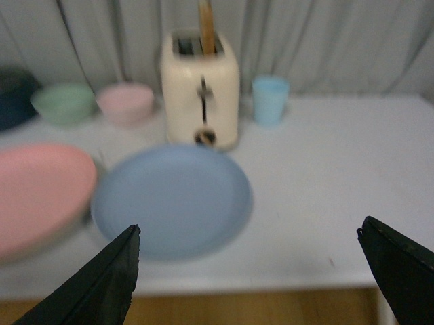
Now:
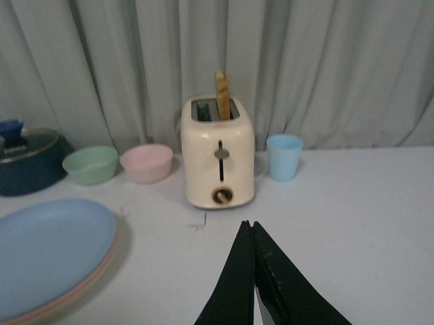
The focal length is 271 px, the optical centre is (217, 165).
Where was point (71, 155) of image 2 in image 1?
[40, 92]
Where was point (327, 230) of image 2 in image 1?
[308, 174]
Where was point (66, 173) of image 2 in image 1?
[36, 112]
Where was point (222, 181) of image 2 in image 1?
[204, 121]
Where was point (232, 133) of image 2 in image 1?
[217, 70]
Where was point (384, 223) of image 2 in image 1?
[362, 168]
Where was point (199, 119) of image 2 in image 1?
[180, 53]
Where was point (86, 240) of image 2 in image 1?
[63, 181]
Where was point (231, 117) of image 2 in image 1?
[215, 52]
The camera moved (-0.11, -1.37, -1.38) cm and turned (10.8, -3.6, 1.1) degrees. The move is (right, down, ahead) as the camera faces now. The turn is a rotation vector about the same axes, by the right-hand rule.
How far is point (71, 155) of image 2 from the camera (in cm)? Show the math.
Same point in image 1: (40, 92)
Lens distortion: small
With the camera's turn undone = (40, 92) rotated by (-10.8, 3.6, -1.1) degrees = (67, 149)
Parallax in y = 149 − 155 = -6 px, too small to triangulate
Depth ≈ 63.5 cm
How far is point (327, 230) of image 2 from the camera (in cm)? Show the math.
Same point in image 1: (308, 174)
Lens distortion: small
With the camera's turn undone = (308, 174) rotated by (-10.8, 3.6, -1.1) degrees = (331, 225)
Parallax in y = 225 − 230 = -5 px, too small to triangulate
Depth ≈ 46.3 cm
